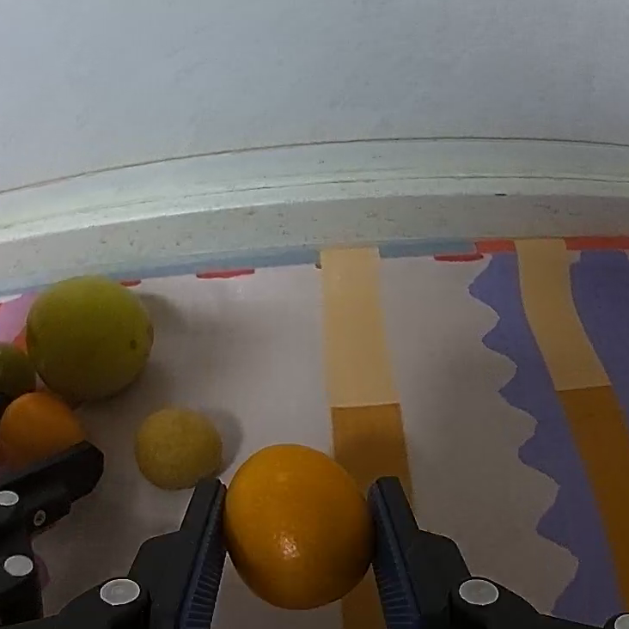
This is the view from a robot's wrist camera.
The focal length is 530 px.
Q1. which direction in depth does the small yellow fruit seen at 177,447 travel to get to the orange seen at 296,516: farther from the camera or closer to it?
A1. Closer.

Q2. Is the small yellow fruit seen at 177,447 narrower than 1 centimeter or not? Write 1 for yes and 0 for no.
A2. 0

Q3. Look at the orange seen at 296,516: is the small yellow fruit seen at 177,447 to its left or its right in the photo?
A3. Left.

